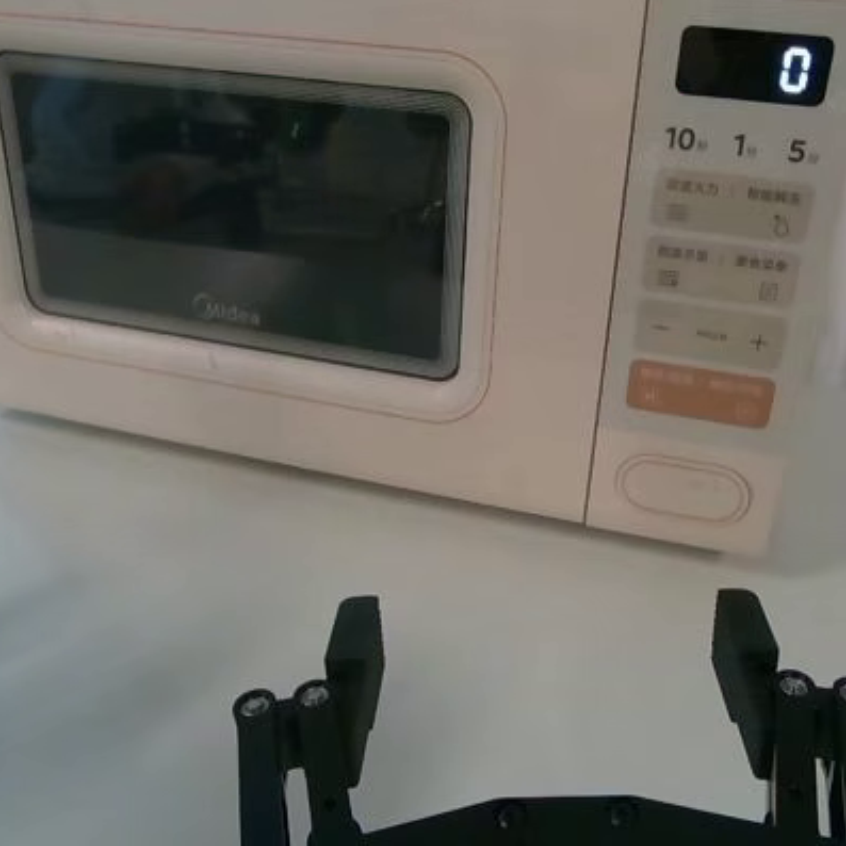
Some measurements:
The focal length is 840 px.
How long is it, the button located at <659, 484>? Answer: 55 mm end to end.
